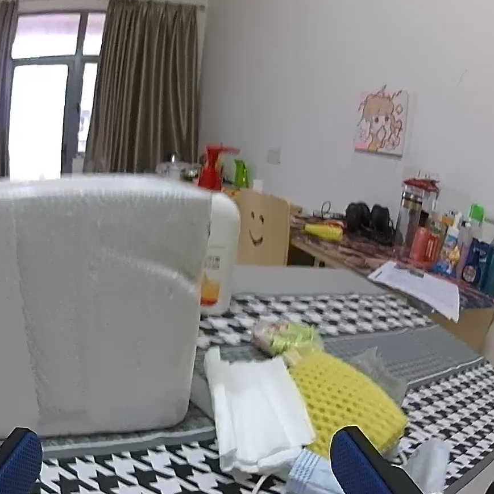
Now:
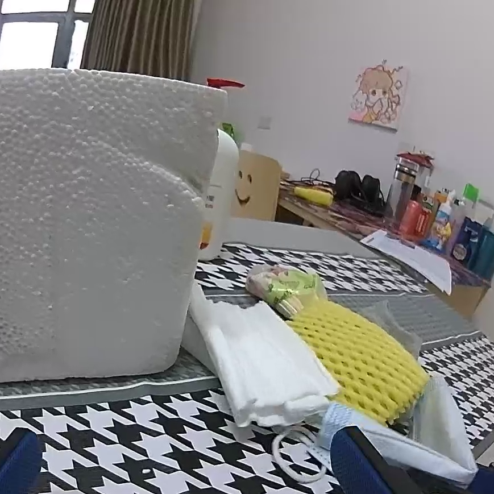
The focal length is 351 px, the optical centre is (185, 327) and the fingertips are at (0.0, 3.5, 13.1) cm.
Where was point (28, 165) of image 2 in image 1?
[54, 272]
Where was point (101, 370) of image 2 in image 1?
[124, 425]
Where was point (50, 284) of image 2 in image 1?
[78, 360]
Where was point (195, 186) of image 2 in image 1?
[190, 277]
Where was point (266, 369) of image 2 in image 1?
[261, 420]
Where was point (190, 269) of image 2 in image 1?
[191, 342]
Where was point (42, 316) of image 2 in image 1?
[73, 384]
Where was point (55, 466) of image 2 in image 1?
out of view
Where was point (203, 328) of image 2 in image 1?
[210, 385]
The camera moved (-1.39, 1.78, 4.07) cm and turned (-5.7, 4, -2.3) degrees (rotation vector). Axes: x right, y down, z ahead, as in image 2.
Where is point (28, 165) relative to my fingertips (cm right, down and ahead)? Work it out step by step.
Same point in image 1: (54, 272)
Lens distortion: too large to triangulate
Estimated depth ≈ 12.3 cm
Right of the camera ≈ -6.5 cm
Down from the camera ≈ -6.7 cm
From the fingertips = (right, down, depth) - fingertips = (-6.5, -6.7, 12.3) - (0.0, 3.5, 13.1) = (-6.5, -10.2, -0.8) cm
Between the fingers? no
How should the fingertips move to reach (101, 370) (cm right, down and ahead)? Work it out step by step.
Same point in image 1: (124, 425)
Lens distortion: too large to triangulate
Estimated depth ≈ 19.7 cm
Right of the camera = (x - centre x) * depth / focal length = (101 - 185) * 19.7 / 351 = -4.7 cm
Down from the camera = (y - centre y) * depth / focal length = (370 - 327) * 19.7 / 351 = 2.4 cm
From the fingertips = (right, down, depth) - fingertips = (-4.7, 2.4, 19.7) - (0.0, 3.5, 13.1) = (-4.7, -1.1, 6.6) cm
Between the fingers? no
